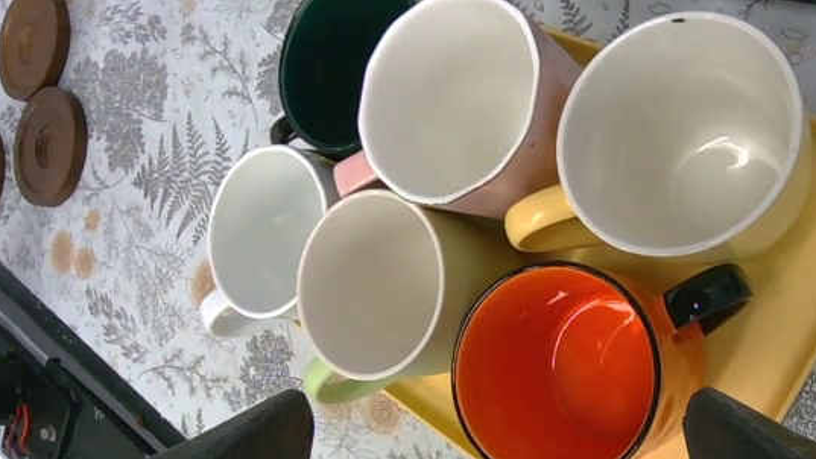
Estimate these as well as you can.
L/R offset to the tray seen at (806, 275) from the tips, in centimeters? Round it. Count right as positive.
+13

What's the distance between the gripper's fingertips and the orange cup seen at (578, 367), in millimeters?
177

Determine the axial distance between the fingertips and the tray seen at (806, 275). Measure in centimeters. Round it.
12

